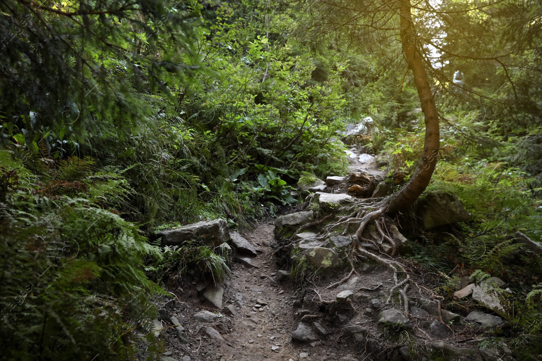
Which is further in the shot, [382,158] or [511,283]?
[382,158]

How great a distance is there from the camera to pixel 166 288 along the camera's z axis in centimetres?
398

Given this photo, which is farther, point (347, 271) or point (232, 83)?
point (232, 83)

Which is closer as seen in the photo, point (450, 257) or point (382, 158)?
point (450, 257)

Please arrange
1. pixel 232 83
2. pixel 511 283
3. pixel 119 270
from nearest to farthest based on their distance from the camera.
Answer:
pixel 119 270 < pixel 511 283 < pixel 232 83

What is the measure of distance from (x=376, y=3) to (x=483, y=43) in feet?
6.28

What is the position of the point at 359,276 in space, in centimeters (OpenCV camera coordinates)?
(137, 149, 456)

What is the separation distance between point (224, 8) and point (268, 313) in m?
6.54

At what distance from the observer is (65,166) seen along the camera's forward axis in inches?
135

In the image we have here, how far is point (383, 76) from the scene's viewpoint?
6.54m

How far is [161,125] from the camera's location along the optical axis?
582 centimetres

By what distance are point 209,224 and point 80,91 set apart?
9.77ft

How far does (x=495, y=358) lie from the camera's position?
2871mm

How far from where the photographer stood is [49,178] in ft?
10.6

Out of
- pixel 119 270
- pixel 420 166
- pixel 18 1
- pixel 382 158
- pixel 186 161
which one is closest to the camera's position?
pixel 18 1

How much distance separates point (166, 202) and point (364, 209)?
3.75m

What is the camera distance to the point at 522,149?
844cm

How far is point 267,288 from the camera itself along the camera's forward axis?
5199 mm

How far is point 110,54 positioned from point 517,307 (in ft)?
16.4

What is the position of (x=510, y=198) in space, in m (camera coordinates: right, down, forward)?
(4.75, 0.36, 5.86)

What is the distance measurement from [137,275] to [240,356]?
71.1 inches

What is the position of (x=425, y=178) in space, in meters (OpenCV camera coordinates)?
(2.61, -0.03, 4.99)

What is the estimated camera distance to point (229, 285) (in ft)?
16.1
